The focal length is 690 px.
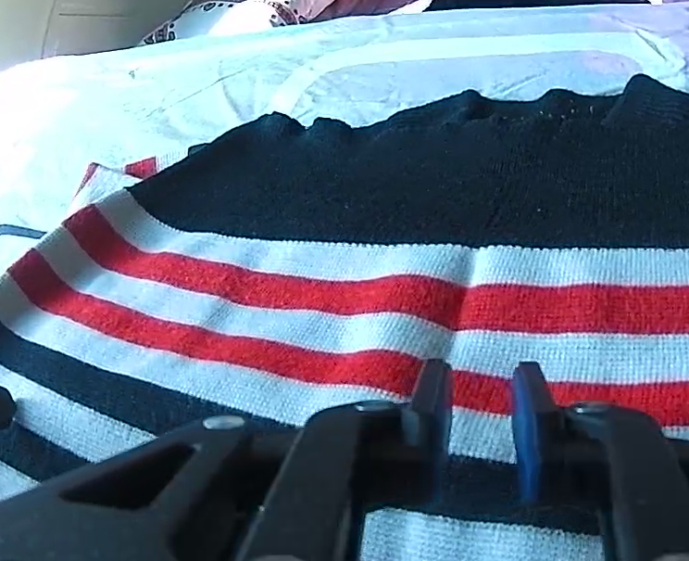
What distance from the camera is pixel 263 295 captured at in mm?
268

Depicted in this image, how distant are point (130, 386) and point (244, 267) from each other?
0.231 feet

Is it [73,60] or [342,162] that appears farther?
[73,60]

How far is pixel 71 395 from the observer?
25.5 centimetres

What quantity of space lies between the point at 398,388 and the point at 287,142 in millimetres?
183

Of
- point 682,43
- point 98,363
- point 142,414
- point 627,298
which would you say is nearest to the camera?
point 627,298

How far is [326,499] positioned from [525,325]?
0.490 feet

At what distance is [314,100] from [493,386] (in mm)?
277

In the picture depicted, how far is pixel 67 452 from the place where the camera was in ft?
0.782

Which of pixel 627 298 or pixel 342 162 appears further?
pixel 342 162

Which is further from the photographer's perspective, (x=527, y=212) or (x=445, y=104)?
(x=445, y=104)

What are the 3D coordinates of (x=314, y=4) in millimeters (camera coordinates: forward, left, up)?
(1277, 73, 532)

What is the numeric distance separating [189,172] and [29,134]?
1.003 ft

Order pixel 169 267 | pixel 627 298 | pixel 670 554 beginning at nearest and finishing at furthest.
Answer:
pixel 670 554 < pixel 627 298 < pixel 169 267

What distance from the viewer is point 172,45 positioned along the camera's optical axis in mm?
622

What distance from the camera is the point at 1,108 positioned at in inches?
26.46

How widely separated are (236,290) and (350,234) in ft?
0.169

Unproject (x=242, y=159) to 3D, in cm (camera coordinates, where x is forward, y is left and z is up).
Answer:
(35.4, 5.4, 6.2)

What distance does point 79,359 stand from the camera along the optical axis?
270mm

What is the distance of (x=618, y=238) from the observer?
225 mm

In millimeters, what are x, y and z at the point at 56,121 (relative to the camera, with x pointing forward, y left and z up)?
(570, 263, 132)

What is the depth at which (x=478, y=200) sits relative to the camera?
0.272m

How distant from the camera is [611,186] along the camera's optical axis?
255 mm
